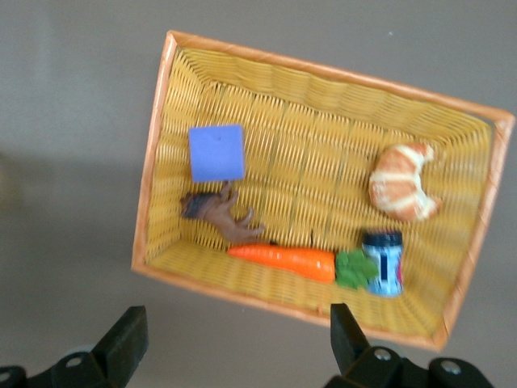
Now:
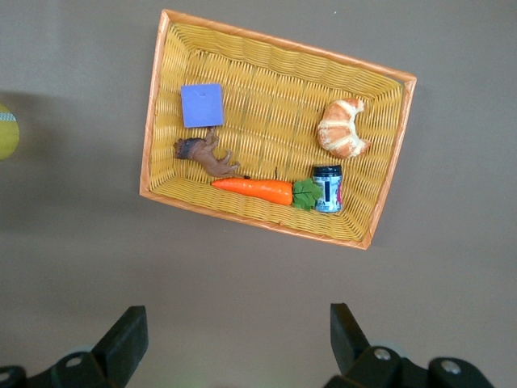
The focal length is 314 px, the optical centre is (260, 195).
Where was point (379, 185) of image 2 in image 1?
[458, 261]
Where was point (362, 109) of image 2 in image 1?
[431, 157]
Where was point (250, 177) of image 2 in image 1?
[277, 243]
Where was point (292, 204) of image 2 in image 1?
[334, 281]
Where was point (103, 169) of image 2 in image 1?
[93, 228]
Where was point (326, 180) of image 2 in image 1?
[382, 252]
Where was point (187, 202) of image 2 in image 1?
[195, 279]
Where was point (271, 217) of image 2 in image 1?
[307, 297]
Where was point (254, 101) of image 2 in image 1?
[285, 145]
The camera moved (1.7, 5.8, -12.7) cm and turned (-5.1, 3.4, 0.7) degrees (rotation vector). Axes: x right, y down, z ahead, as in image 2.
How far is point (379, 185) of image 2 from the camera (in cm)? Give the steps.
In image 1: (458, 261)
Lens distortion: small
Without the rotation = (458, 261) rotated by (5.1, -3.4, -0.7) degrees = (431, 228)
Parallax in x = 431 - 379 = 52 px
Pixels from centre = 431 - 260 = 171 px
Depth = (focal length * move right - pixels from centre * move ahead) / parallax = (314 * 1.7 - 171 * (-12.7)) / 52 = (533.8 - (-2171.7)) / 52 = 2705.5 / 52 = 52.0 cm
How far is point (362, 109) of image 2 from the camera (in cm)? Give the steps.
In image 1: (431, 157)
Lens distortion: small
Without the rotation = (431, 157) rotated by (5.1, -3.4, -0.7) degrees = (409, 128)
Parallax in x = 409 - 362 = 47 px
Pixels from centre = 409 - 260 = 149 px
Depth = (focal length * move right - pixels from centre * move ahead) / parallax = (314 * 1.7 - 149 * (-12.7)) / 47 = (533.8 - (-1892.3)) / 47 = 2426.1 / 47 = 51.6 cm
